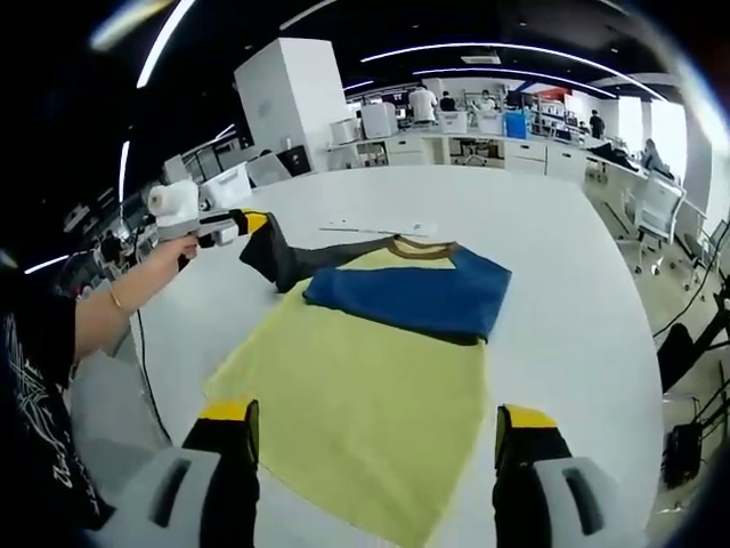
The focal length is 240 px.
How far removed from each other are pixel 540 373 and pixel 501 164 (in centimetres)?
430.0

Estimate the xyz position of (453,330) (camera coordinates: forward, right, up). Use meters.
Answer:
(0.276, 0.095, -0.044)

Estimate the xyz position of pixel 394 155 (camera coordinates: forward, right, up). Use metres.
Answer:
(2.136, 0.197, 1.396)

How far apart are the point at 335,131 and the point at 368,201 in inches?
87.99

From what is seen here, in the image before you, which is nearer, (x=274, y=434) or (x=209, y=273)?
(x=274, y=434)

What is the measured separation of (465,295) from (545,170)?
83.61 inches

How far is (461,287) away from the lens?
33.3cm

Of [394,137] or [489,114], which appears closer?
[489,114]

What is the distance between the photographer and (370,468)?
0.184 metres

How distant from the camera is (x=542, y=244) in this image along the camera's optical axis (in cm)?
37.8

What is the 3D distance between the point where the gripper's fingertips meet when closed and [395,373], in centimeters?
13.6

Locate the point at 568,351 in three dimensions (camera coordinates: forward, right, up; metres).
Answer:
(0.220, 0.239, -0.070)

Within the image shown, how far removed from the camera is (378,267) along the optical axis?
1.332 feet

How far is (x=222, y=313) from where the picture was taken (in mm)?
416

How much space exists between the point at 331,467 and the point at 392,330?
7.18 inches

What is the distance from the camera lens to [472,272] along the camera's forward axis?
352 millimetres

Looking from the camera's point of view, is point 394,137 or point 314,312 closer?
point 314,312

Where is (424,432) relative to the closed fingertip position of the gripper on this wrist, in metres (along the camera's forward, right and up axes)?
(0.075, 0.038, -0.078)

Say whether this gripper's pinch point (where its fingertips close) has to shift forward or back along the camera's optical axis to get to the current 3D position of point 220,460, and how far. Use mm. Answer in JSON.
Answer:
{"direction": "back", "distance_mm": 74}

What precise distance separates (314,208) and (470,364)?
0.683 meters

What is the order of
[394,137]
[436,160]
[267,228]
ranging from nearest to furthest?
[267,228], [394,137], [436,160]

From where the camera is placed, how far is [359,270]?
0.412 metres

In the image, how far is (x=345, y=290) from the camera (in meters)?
0.376

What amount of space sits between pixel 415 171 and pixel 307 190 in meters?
0.476

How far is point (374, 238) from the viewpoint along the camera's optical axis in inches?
19.60

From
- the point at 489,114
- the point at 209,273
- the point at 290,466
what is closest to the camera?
the point at 290,466

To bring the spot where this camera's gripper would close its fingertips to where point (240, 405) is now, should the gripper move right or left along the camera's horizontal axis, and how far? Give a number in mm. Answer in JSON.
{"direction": "left", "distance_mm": 73}
